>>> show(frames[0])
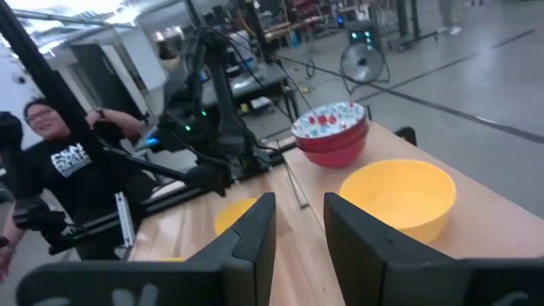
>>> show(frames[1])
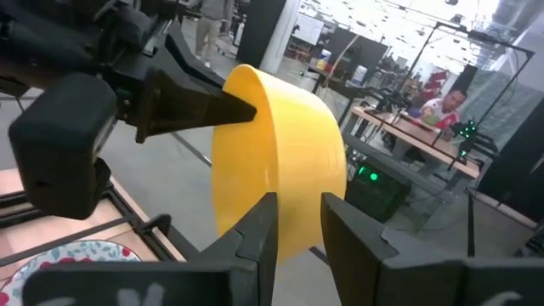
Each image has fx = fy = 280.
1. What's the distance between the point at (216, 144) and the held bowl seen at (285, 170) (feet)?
0.4
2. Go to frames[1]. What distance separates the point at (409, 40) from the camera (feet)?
11.7
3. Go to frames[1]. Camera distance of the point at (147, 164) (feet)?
7.4
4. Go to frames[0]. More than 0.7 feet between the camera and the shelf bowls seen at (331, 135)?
yes
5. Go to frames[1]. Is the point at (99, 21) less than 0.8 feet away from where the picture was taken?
yes
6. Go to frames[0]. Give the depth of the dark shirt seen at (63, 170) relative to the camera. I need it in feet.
2.7
